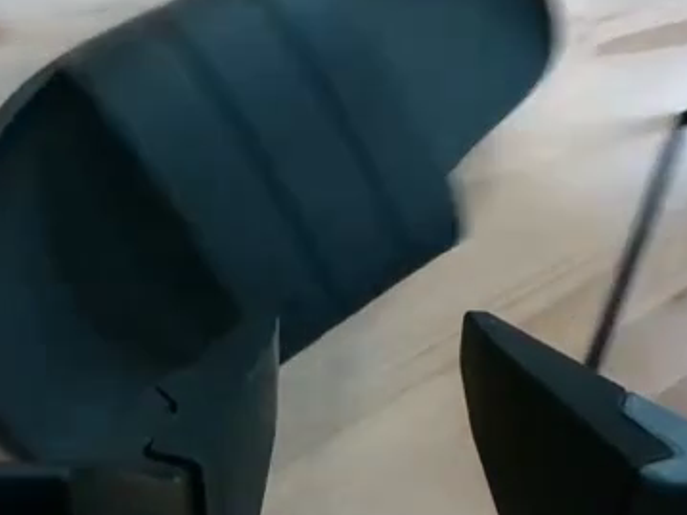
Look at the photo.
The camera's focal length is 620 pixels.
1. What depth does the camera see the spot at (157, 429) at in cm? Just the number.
6.5
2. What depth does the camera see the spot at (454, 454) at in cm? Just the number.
24.2
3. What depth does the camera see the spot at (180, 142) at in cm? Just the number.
13.2
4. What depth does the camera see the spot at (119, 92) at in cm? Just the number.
12.8
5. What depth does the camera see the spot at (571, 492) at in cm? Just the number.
7.1
